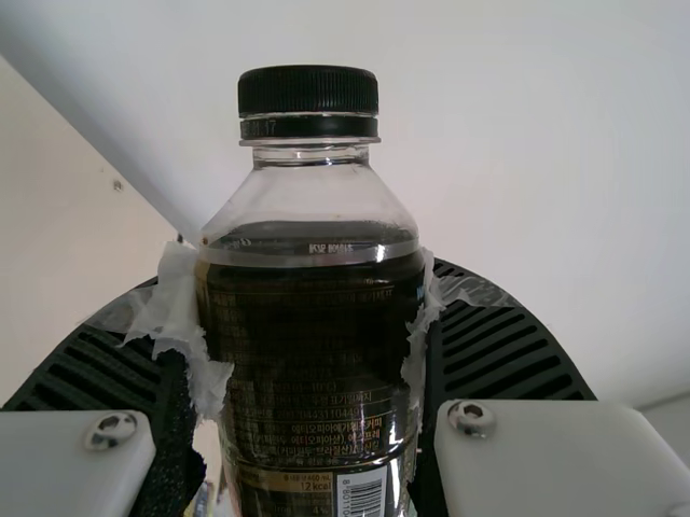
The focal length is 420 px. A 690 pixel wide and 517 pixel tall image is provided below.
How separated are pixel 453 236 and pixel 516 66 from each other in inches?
10.68

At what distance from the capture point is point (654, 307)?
851 mm

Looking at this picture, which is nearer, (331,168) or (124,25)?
(331,168)

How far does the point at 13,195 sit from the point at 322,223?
0.48 metres

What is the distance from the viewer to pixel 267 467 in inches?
3.92

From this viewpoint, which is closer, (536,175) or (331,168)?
(331,168)

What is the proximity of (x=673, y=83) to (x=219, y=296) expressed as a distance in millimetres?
624

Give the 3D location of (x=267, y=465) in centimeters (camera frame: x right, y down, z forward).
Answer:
(-1.8, 5.1, 9.9)

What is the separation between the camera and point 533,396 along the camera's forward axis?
7.7 centimetres

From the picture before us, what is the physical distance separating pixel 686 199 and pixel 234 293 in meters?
0.77

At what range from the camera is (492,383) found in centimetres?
7.9

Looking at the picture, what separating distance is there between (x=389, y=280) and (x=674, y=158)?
26.40 inches

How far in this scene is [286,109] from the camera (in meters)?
0.10

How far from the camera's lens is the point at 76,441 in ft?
0.21

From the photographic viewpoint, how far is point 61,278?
1.610 feet

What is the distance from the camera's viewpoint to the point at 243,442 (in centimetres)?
10.1

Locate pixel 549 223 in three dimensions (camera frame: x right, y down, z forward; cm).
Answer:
(32.2, -4.4, 66.0)

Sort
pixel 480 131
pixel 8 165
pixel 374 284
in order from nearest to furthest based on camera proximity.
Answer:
pixel 374 284, pixel 8 165, pixel 480 131

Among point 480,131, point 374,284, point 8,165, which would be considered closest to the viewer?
point 374,284

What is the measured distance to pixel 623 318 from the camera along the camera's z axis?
88.1 centimetres

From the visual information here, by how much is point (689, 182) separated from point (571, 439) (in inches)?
28.74

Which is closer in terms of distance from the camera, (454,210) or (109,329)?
(109,329)

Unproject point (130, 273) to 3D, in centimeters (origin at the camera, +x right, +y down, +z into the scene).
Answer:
(-31.2, 3.1, 61.0)
